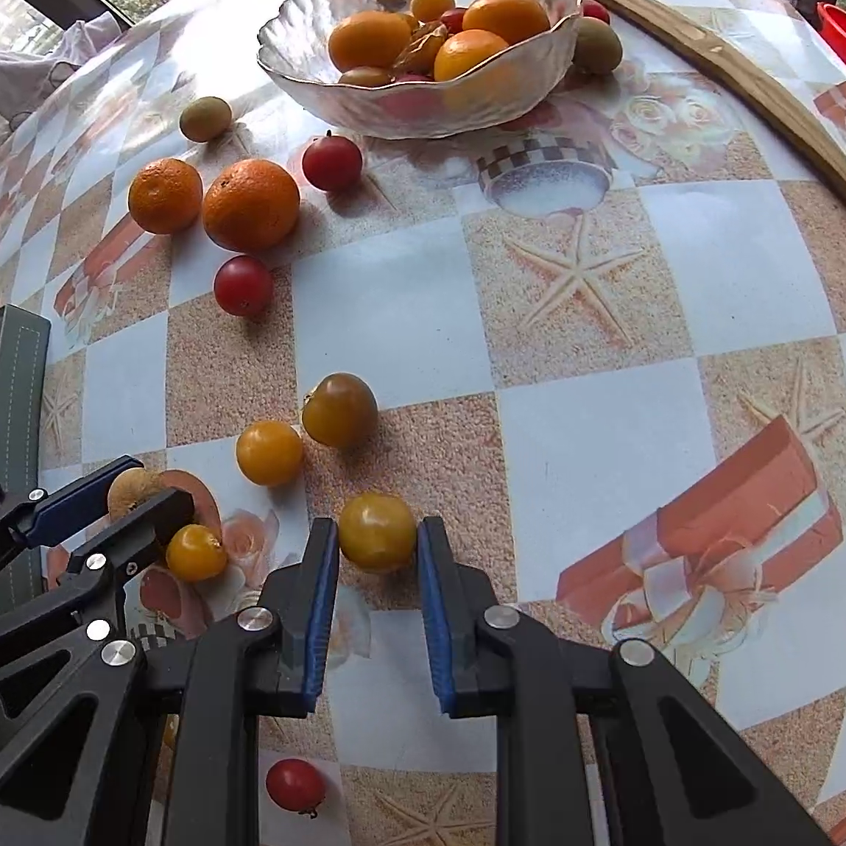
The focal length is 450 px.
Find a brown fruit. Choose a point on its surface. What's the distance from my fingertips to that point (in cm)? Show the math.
Where the fingertips would meet: pixel (378, 543), depth: about 12.9 cm
Brown fruit: pixel (339, 416), depth: about 12.9 cm
Forward = object depth - fingertip depth = 12.9 - 12.9 = 0.0 cm
Right of the fingertips: about -1.1 cm
Down from the fingertips: about -3.7 cm
Total distance = sqrt(forward^2 + right^2 + down^2) = sqrt(0.0^2 + (-1.1)^2 + (-3.7)^2) = 3.9 cm
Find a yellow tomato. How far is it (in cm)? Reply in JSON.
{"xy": [195, 555], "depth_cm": 14.6}
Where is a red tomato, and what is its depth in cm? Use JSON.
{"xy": [244, 286], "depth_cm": 15.1}
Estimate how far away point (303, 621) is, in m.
0.077
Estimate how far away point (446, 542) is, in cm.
10.5
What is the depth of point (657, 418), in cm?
11.4
